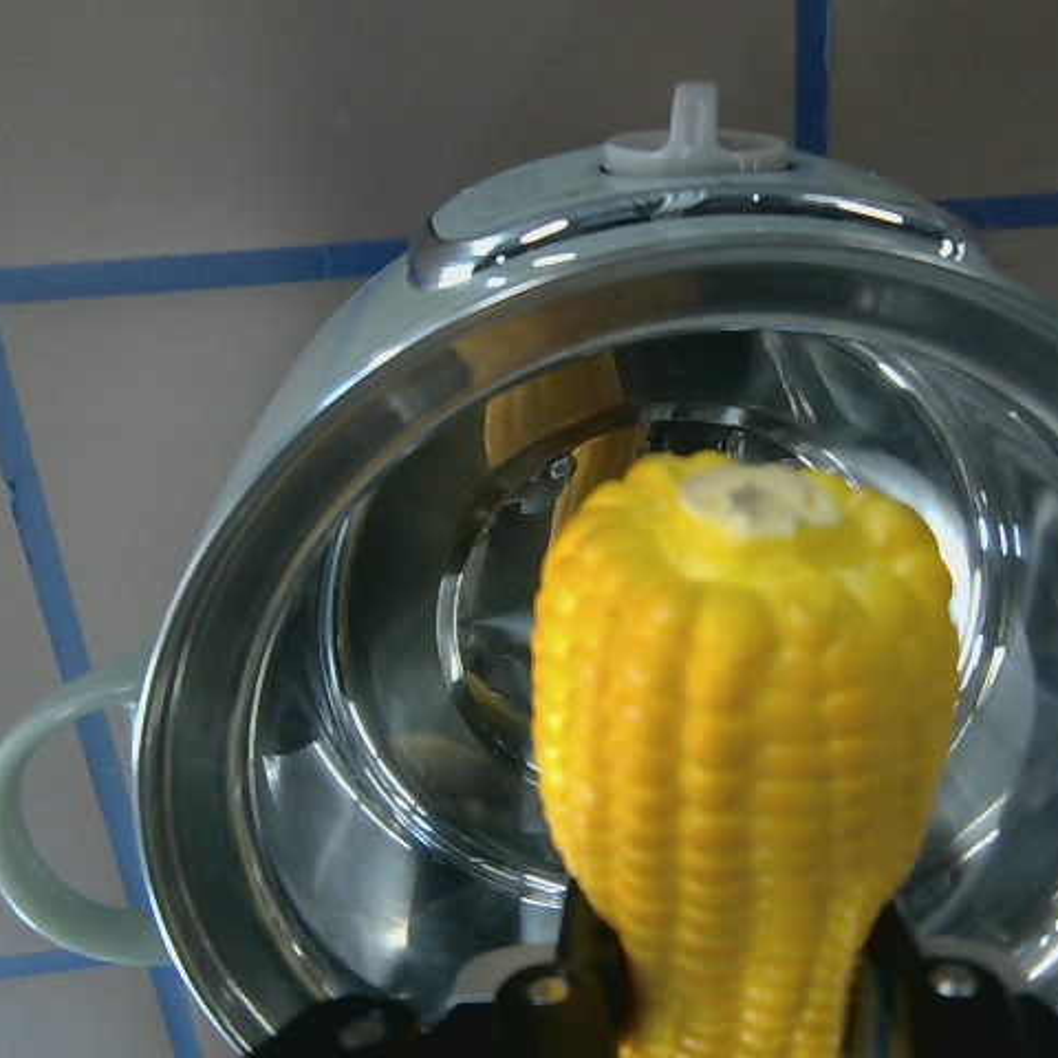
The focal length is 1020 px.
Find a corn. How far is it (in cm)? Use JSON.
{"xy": [743, 644], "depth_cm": 10.2}
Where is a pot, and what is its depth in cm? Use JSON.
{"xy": [688, 287], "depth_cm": 17.9}
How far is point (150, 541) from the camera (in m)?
0.32
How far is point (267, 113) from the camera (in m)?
0.28
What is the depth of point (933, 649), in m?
0.11
